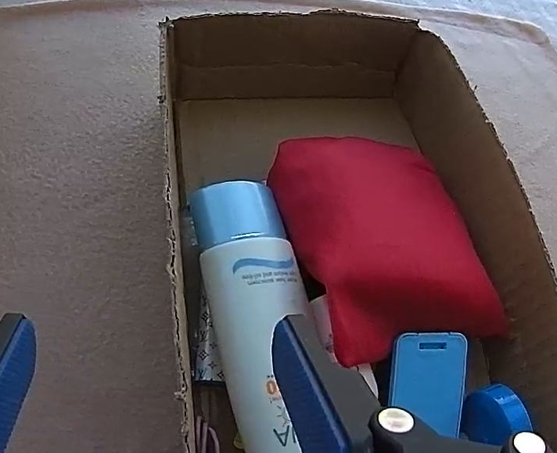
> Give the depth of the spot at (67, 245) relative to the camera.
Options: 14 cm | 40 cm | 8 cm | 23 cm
23 cm
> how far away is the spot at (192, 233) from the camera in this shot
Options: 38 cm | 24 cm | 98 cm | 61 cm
24 cm
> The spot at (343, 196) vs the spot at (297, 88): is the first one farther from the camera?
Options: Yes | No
No
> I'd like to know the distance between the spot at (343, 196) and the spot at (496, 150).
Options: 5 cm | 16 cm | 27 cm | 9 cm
9 cm
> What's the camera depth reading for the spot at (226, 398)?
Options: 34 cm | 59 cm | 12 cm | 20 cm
20 cm
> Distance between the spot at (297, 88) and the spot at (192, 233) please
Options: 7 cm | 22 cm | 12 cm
12 cm
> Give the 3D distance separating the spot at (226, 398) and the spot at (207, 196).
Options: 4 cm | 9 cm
9 cm
